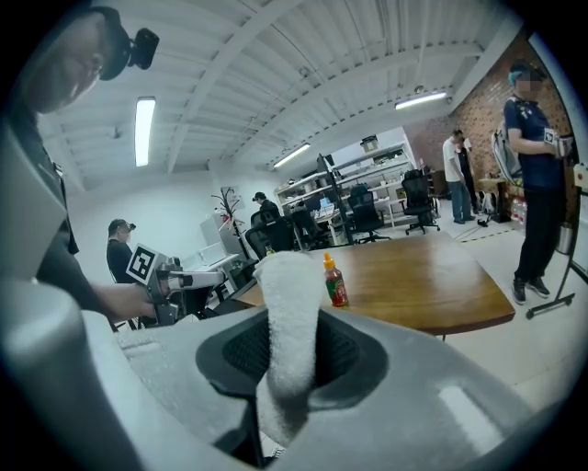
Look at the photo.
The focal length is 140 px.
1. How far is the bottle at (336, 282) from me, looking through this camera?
Estimated at 0.38 meters.
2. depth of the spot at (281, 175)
4.65 meters or so.
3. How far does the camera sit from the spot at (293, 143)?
I'd say 3.43 meters.
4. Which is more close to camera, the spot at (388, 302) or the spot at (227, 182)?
The spot at (388, 302) sits closer.
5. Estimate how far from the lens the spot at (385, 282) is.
Close to 0.41 meters.
